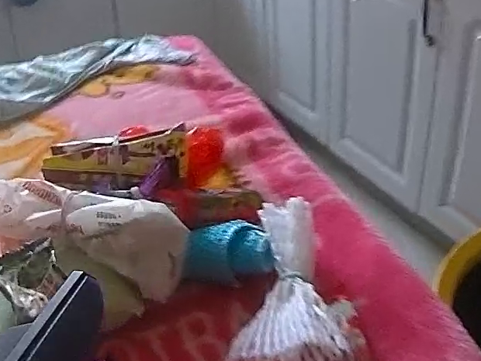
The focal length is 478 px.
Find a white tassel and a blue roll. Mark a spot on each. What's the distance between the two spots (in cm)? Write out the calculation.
White tassel: at (296, 321), depth ≈ 26.0 cm
Blue roll: at (234, 250), depth ≈ 30.6 cm
Gap across the image ≈ 5.1 cm
Depth gap = 30.6 − 26.0 = 4.6 cm
Straight-line distance = √(gap across the image² + depth gap²) = √(5.1² + 4.6²) = 6.9 cm
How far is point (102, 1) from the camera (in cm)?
164.8
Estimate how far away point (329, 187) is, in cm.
43.6
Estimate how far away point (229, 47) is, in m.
1.902
